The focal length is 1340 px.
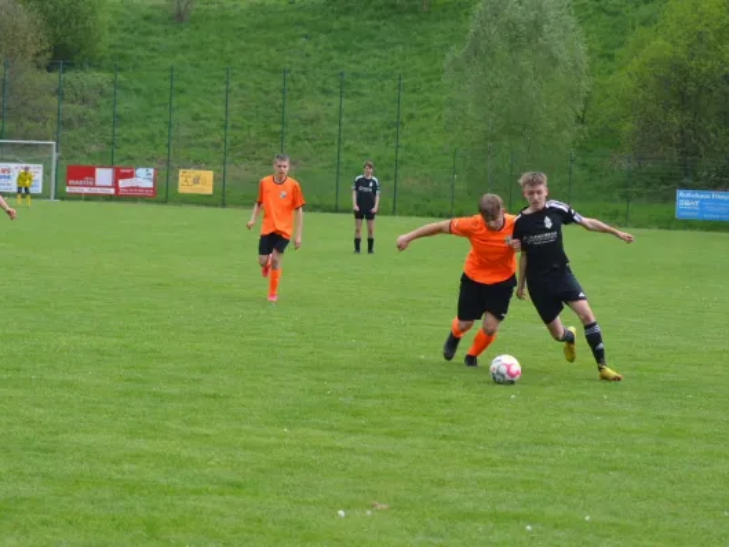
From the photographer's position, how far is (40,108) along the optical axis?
61147mm

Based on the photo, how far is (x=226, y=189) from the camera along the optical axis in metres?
57.4

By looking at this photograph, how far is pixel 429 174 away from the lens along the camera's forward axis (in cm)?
5952

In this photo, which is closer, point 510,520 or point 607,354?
point 510,520

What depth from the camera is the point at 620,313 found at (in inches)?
677

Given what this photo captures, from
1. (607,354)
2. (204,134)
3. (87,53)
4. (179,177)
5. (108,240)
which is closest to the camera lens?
(607,354)

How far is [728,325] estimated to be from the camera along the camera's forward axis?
1613 centimetres

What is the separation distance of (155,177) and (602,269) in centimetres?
3191

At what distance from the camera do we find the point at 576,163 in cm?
6001

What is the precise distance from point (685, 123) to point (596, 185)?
18.0ft

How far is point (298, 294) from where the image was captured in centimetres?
1829

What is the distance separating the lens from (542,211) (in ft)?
37.0

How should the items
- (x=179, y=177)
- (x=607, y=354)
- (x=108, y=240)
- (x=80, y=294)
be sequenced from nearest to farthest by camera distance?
1. (x=607, y=354)
2. (x=80, y=294)
3. (x=108, y=240)
4. (x=179, y=177)

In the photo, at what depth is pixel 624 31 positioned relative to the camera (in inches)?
3097

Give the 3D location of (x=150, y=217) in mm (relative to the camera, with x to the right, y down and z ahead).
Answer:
(-6617, -1750, 41538)

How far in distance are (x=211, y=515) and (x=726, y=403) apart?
5.20 meters

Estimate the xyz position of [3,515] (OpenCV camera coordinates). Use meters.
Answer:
(-1.69, 1.13, 6.26)

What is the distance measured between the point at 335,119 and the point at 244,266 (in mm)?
45537

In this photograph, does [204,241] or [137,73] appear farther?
[137,73]

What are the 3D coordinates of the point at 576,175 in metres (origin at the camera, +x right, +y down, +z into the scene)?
(9.29, -4.28, 58.60)

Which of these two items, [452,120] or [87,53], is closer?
[452,120]

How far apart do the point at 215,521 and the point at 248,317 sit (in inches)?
347

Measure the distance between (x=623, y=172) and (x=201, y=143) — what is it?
20114 millimetres
